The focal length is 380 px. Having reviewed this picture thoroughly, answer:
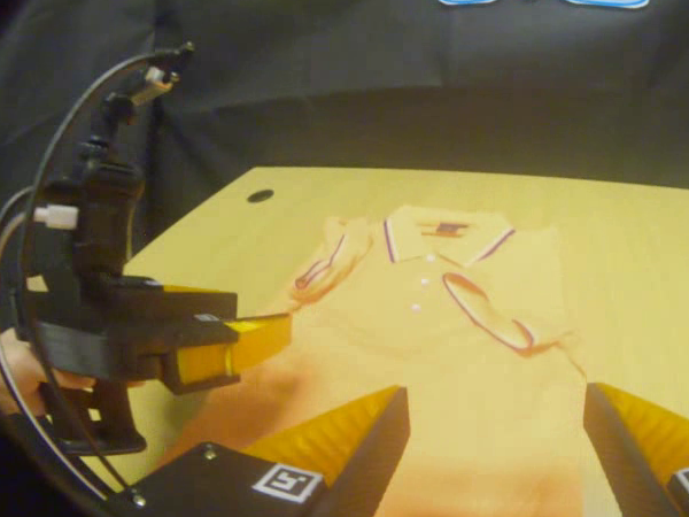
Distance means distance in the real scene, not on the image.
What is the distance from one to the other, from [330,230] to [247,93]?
49.1 centimetres

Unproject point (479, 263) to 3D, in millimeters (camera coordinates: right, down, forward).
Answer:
(151, 7, 392)

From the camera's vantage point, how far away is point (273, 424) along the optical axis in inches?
11.15

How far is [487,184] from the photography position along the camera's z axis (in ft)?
1.865

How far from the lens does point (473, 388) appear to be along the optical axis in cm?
27.0

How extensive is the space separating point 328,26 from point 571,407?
2.471ft

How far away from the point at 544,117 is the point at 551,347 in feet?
1.470

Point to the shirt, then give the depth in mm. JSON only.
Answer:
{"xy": [462, 354], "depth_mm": 303}

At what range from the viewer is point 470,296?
35.1 cm

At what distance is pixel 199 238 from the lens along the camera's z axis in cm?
59.9

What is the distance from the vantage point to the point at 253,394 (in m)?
0.312

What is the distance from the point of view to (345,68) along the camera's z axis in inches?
24.06

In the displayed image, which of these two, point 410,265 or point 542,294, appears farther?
point 410,265

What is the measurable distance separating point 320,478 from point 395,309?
29.6 cm

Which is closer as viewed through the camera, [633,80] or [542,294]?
[542,294]

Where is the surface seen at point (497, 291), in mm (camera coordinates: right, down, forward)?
(152, 39, 344)

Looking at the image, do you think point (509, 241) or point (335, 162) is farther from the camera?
point (335, 162)

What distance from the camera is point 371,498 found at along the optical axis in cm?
9.5
